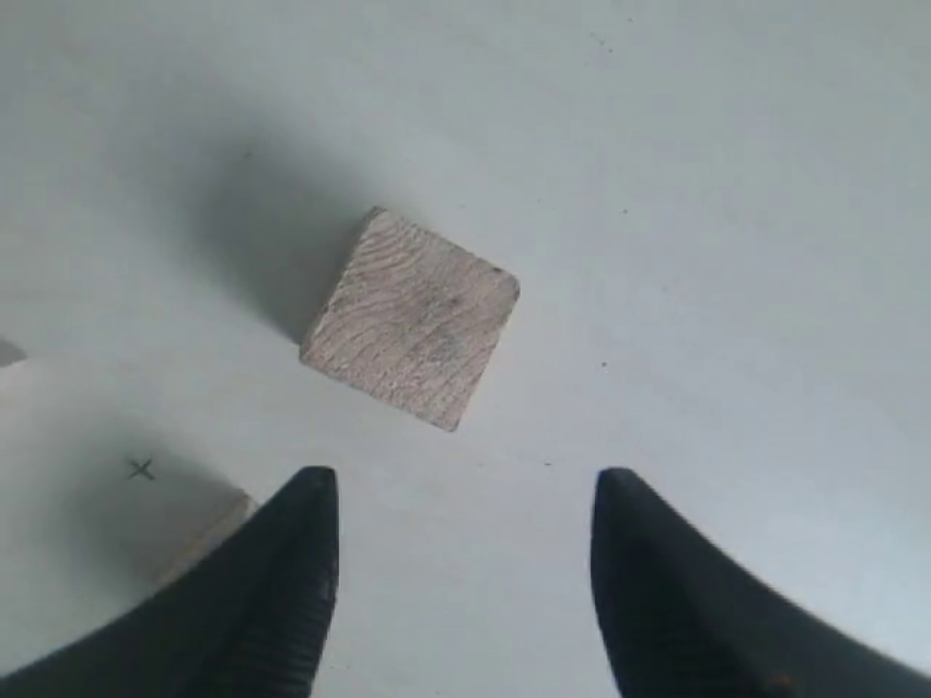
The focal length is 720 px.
Operator: Planning a pinch grasp on the smallest cube at (x=409, y=326): how wide is it? In metres, please.
Robot: Just about 0.047m.
Operator: How far does the camera sit from the smallest cube at (x=409, y=326)? In metres, please.
Robot: Around 0.200m.
